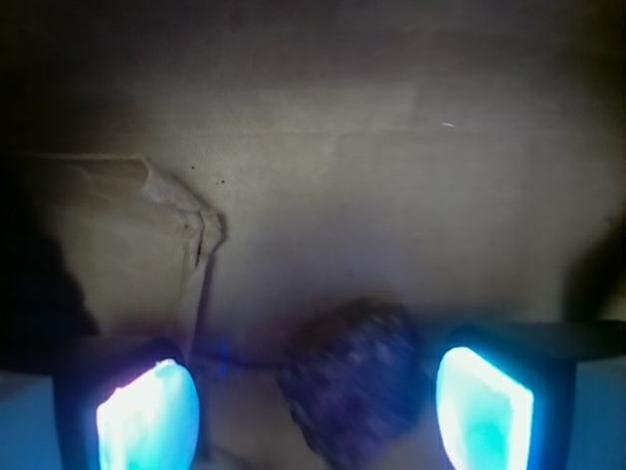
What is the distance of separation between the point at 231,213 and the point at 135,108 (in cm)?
3.2

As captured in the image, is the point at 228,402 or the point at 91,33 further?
the point at 228,402

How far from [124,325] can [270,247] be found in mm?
44

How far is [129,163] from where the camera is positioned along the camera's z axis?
0.243ft

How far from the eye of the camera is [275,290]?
0.083 metres

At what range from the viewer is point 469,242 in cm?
8.4

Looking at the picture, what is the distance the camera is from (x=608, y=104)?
7.8 centimetres

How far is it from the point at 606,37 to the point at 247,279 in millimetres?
105

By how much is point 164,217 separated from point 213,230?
0.47 inches

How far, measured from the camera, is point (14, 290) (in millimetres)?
76

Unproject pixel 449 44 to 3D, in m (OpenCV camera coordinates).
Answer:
(0.030, -0.042, 0.072)

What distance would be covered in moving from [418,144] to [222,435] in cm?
9.4

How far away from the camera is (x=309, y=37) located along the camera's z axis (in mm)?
69

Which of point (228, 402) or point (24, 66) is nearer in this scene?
point (24, 66)

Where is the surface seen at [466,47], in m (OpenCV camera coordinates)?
(0.034, -0.042, 0.072)

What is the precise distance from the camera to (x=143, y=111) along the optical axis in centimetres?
7.2

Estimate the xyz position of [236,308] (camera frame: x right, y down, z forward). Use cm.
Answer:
(-2.0, 1.9, 8.3)

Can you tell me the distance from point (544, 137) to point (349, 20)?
0.182 ft

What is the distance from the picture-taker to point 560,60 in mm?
74

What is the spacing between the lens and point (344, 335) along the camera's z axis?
0.254 ft
